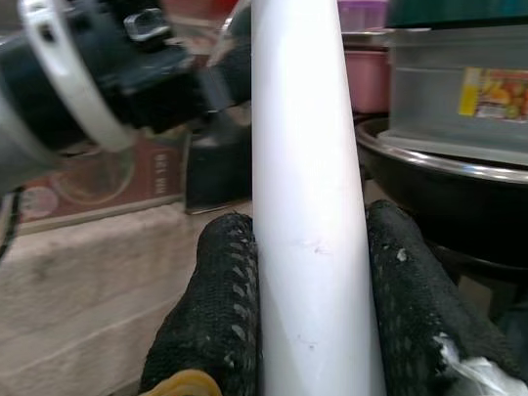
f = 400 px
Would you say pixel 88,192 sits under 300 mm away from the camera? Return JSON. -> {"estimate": false}
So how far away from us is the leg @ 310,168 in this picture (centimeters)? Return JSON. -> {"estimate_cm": 8.7}
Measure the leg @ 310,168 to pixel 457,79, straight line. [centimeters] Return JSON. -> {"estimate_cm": 47.5}
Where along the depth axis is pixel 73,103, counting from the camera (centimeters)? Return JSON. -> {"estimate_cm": 13.2}
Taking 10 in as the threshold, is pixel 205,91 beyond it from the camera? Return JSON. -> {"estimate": false}
